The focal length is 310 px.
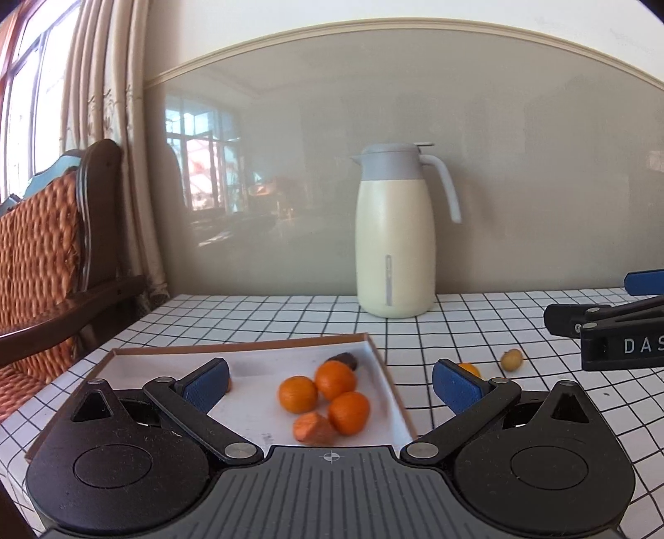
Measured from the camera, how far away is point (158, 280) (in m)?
0.689

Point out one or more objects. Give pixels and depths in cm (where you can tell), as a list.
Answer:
- wooden chair [50,257]
- dark fruit [345,360]
- cream thermos jug [394,236]: 45.2 cm
- shallow white tray [266,361]: 35.2 cm

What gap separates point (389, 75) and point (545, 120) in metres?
0.337

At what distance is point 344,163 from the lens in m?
0.571

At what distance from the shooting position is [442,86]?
485 millimetres

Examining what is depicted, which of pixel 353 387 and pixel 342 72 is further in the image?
pixel 342 72

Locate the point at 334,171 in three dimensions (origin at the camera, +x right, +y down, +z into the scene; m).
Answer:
(0.006, -0.224, 0.580)

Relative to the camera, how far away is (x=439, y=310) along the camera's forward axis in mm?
506

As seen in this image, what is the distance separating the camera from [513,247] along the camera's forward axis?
55.3cm

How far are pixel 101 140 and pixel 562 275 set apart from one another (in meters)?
1.080

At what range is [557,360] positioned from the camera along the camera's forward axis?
31.6cm

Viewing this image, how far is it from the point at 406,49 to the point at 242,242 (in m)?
0.543

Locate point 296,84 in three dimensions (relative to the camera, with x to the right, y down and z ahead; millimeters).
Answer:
(-71, -412, 534)

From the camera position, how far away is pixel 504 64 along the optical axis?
43.7 centimetres

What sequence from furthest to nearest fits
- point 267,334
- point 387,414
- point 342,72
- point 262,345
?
point 342,72, point 267,334, point 262,345, point 387,414

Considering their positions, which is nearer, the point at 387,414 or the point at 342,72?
the point at 387,414

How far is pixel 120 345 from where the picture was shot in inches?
17.38

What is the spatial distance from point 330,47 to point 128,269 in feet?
2.261
